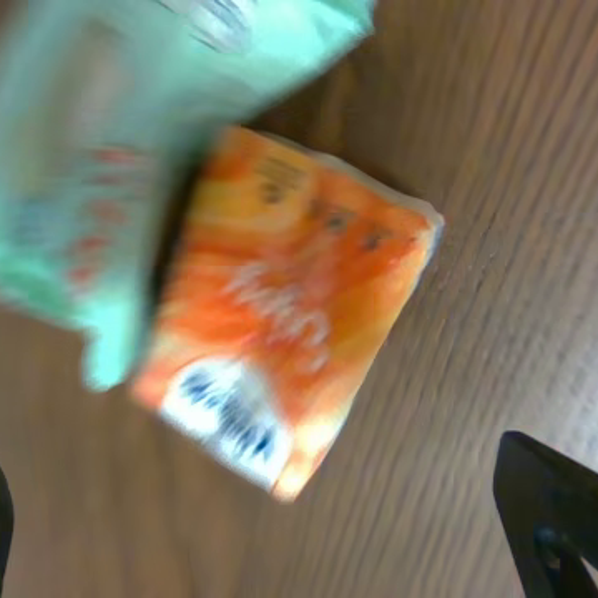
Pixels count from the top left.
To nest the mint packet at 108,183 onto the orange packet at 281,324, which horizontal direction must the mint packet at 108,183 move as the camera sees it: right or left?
right
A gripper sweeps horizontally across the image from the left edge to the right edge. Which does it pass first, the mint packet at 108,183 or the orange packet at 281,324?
the mint packet
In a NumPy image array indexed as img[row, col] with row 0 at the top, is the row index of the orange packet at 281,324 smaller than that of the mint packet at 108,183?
no
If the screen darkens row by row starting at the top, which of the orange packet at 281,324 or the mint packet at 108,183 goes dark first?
the mint packet
